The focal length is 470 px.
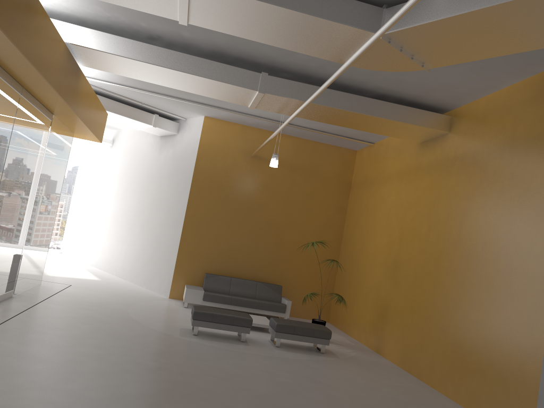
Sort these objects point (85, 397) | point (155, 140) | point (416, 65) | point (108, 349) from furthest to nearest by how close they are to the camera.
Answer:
1. point (155, 140)
2. point (108, 349)
3. point (416, 65)
4. point (85, 397)

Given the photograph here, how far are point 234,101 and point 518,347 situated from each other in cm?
563

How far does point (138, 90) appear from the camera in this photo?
10222mm

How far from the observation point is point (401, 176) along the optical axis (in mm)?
9483

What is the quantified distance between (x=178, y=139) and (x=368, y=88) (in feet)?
20.0

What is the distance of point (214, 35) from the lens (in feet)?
22.3

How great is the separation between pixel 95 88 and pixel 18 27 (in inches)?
239

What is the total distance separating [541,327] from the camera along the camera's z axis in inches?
209

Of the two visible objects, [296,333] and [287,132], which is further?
[287,132]

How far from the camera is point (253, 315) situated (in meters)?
9.92

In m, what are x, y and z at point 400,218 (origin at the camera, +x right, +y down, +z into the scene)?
(2.51, 0.27, 9.20)

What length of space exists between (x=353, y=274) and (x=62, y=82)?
23.8 feet

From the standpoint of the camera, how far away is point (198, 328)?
777 cm

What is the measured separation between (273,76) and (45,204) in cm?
511

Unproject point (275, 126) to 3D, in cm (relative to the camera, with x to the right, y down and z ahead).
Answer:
(10, -187, 1138)

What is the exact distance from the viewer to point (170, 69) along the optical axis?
23.5ft

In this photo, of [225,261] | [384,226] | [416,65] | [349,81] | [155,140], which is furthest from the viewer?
[155,140]

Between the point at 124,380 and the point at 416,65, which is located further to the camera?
the point at 416,65

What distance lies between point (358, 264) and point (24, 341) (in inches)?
280

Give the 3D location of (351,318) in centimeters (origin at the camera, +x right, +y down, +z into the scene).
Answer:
(179, 257, 1056)

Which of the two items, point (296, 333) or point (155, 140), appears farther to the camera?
point (155, 140)

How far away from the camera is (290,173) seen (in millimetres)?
11958

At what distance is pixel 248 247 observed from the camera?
38.2 ft
